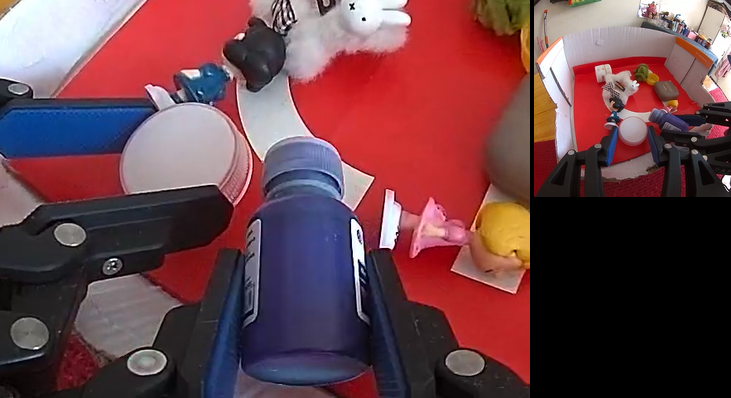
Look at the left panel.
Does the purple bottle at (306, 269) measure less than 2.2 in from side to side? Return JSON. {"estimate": true}
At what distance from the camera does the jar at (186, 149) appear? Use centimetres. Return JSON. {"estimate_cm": 14.7}
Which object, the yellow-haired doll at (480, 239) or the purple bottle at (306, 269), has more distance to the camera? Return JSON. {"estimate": "yellow-haired doll"}
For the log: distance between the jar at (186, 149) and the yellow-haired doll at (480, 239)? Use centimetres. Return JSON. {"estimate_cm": 8.7}
